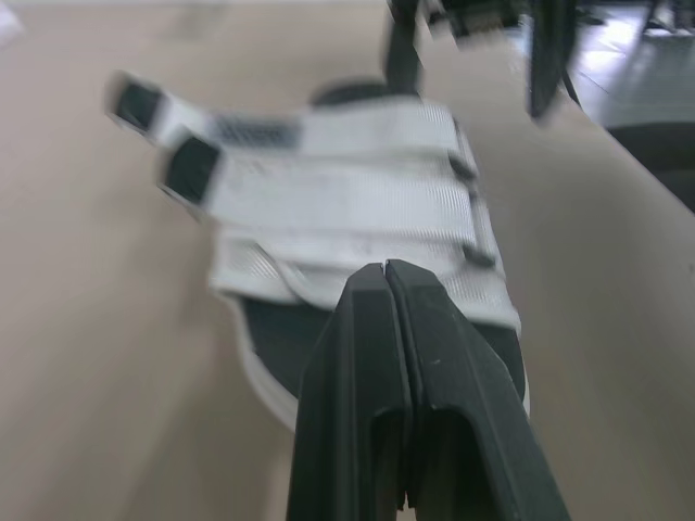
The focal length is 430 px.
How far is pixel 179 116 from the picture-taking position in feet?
0.569

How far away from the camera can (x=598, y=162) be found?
27.5 centimetres

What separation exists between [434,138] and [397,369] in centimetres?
13.3

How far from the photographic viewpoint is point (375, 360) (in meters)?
0.061

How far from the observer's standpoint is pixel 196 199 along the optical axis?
0.530 feet

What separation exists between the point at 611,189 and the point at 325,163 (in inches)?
7.20

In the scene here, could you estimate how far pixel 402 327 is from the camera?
0.067m

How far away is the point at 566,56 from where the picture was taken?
0.179m

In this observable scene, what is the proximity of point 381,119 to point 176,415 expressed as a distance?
13.8 cm

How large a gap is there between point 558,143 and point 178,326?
266 millimetres

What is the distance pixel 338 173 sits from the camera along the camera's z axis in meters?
0.167

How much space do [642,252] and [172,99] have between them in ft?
0.747

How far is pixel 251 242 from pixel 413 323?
0.309ft

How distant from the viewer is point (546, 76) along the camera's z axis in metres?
0.184

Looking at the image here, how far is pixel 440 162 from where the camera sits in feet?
0.562

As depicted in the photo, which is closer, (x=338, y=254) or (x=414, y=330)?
(x=414, y=330)

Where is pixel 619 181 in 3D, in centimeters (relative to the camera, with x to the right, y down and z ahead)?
(16.2, -4.5, 25.7)

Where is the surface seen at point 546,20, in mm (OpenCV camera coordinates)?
(81, -98, 177)

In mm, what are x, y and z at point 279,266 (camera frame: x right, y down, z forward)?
(-24, 3, 142)

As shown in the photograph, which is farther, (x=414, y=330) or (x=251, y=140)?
(x=251, y=140)
